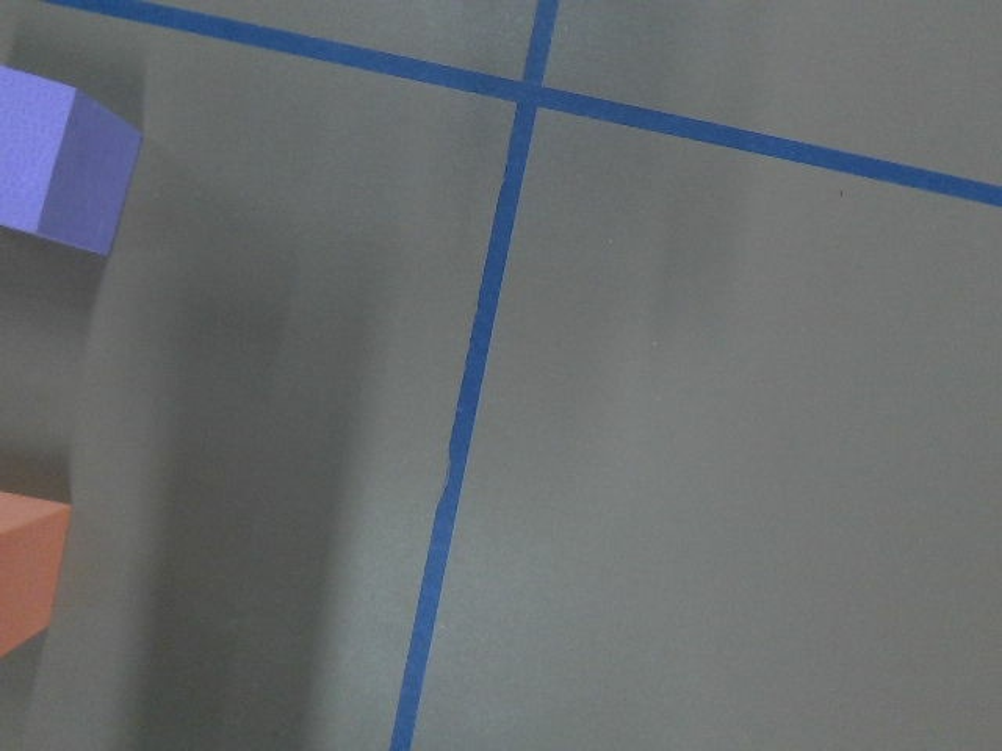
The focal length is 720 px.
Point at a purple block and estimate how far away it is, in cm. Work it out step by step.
Position in the image: (68, 152)
Opposite edges: (34, 233), (75, 89)
Size in the image = sqrt((75 - 34)^2 + (233 - 89)^2) = 150 px
Physical size: about 6.0 cm
Depth = focal length * physical size / size in the image = 720 * 6.0 / 150 = 28.8 cm
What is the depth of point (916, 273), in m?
0.369
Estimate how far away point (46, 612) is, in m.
0.344
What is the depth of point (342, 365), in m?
0.354
